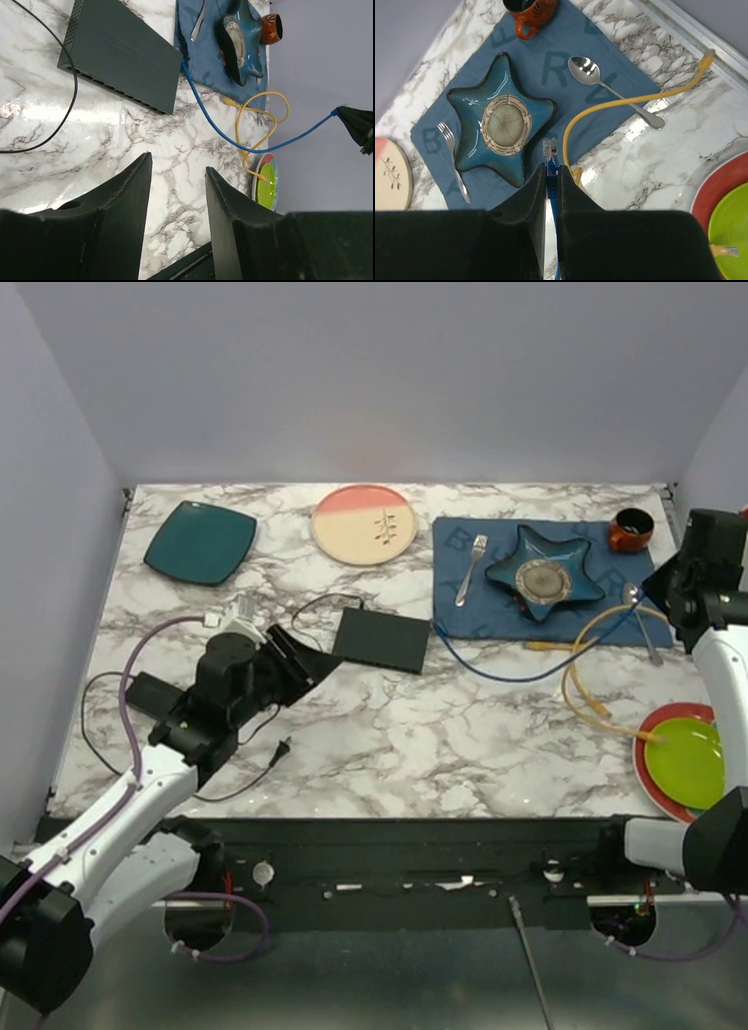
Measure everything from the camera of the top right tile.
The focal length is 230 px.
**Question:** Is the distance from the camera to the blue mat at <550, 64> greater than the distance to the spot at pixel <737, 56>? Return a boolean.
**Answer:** true

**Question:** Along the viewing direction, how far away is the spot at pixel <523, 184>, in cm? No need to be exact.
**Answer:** 35 cm

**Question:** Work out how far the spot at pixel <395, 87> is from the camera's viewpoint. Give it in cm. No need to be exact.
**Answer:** 51 cm

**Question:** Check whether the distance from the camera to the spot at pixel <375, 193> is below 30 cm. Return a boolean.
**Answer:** false

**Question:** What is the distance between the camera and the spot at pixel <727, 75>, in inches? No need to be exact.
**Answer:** 12 in

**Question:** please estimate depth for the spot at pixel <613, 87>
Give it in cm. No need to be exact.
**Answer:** 34 cm

